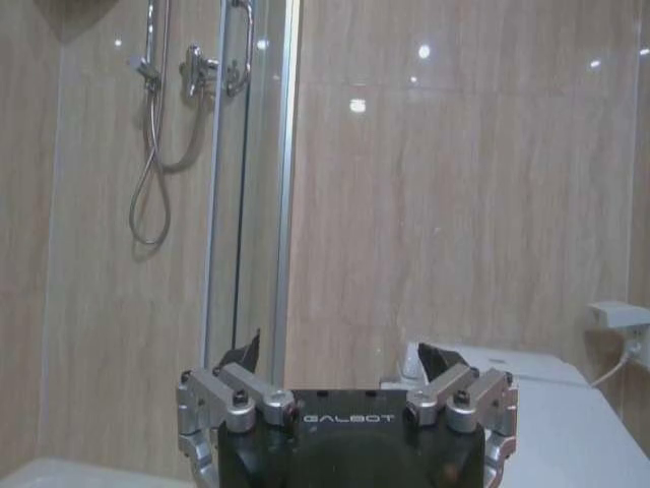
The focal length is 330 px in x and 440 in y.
i need the depth for the spot at pixel column 23, row 241
Answer in a sentence.
Answer: I'd say 37.7 inches.
Straight-line distance, the spot at pixel column 376, row 332 to the spot at pixel column 469, row 122? Tell me briefly.
Answer: Best guess: 22.4 inches.
Estimate how far from the lens the spot at pixel column 530, row 205 is. Tell me briefly.
Answer: 38.4 inches from the camera.
Find the distance between the spot at pixel column 345, row 263 and the camera. Tell me briefly.
Answer: About 40.4 inches from the camera.
What's the straight distance from the spot at pixel column 460, row 225 over to the spot at pixel column 530, row 205? Tell me briefly.
Answer: Just about 8.2 inches.
